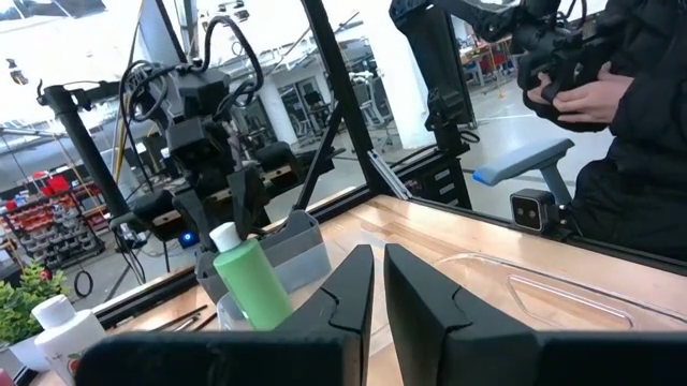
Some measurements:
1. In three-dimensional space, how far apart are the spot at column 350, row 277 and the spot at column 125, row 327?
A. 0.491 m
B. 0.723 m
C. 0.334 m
B
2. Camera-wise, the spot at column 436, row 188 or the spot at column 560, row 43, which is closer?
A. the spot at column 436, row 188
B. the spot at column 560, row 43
B
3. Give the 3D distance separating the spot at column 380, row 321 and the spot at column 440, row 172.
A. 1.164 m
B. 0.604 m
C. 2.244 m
B
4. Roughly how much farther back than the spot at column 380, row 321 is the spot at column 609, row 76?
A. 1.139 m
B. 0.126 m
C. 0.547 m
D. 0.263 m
D
